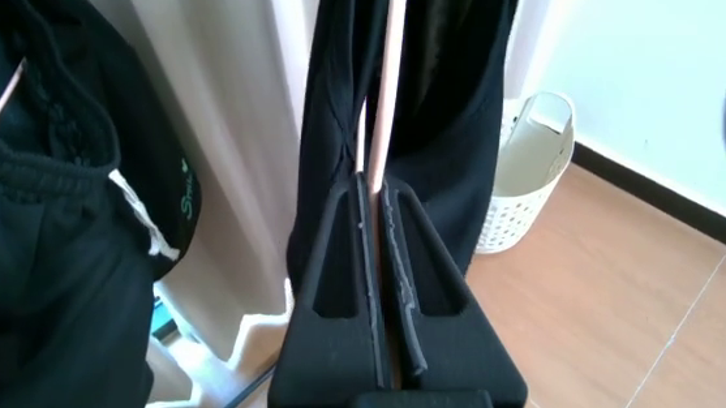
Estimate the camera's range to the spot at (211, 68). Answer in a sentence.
In this image, the depth of the spot at (211, 68) is roughly 654 millimeters.
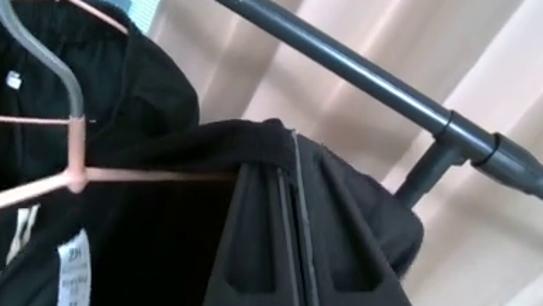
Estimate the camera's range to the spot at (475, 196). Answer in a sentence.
In this image, the depth of the spot at (475, 196) is roughly 603 millimeters.
